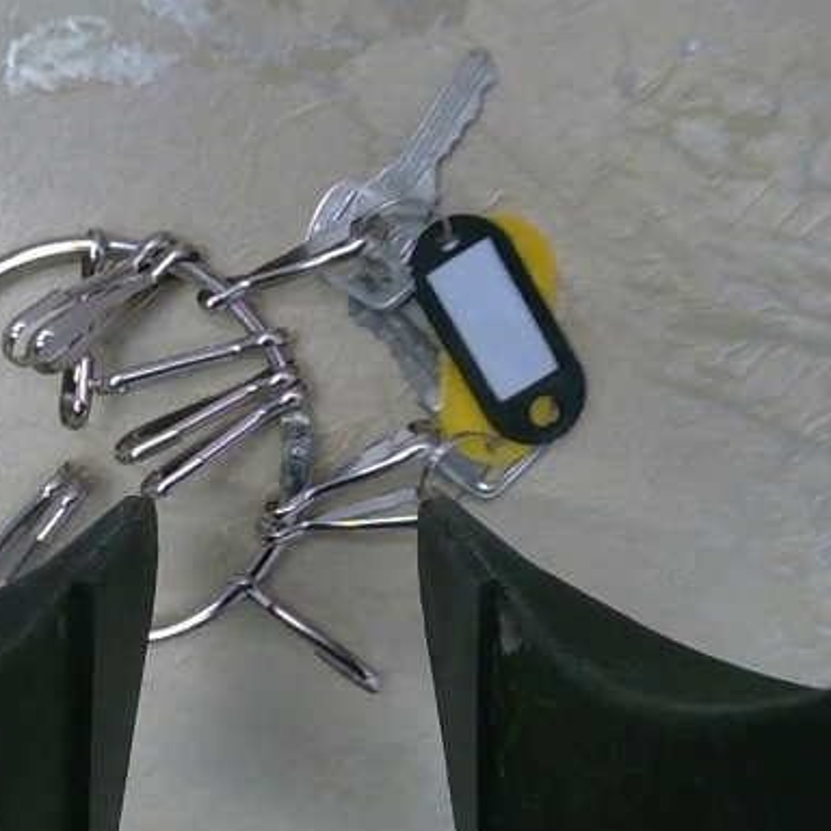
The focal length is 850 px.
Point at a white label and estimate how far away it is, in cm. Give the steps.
Pixel: (475, 284)
Opposite edges: (457, 255), (531, 385)
Apparent size = sqrt((531 - 457)**2 + (385 - 255)**2) = 150 px
Real size ~ 3.0 cm
Distance from the camera = focal length * real size / apparent size = 850 * 3.0 / 150 = 17.0 cm
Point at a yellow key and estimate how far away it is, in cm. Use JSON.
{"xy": [459, 414], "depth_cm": 17.3}
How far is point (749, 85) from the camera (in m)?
0.167
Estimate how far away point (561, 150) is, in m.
0.168
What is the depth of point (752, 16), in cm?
16.5
